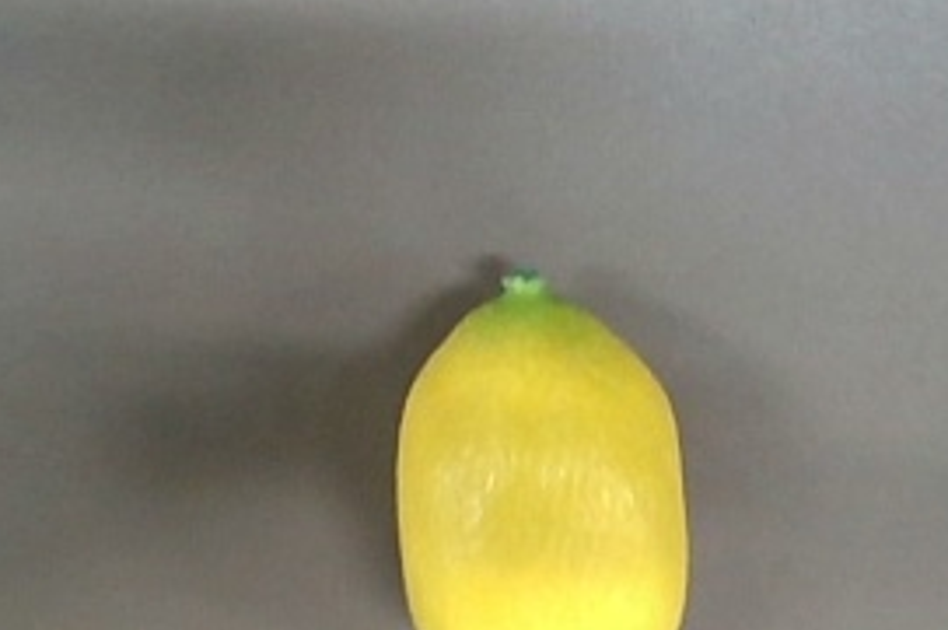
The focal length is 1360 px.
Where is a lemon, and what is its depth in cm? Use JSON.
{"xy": [543, 491], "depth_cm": 24.8}
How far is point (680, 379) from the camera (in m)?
0.307
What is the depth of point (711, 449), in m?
0.310
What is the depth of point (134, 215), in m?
0.302
